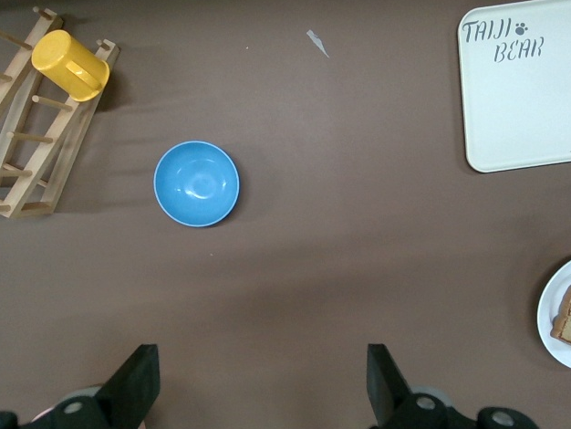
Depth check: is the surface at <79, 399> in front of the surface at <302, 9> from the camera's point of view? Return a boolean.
True
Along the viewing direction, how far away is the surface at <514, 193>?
The surface at <514, 193> sits about 60.3 cm away.
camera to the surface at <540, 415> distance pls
It's roughly 64.2 cm from the lens.
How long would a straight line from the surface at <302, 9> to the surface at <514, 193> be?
Estimated: 47.2 cm.
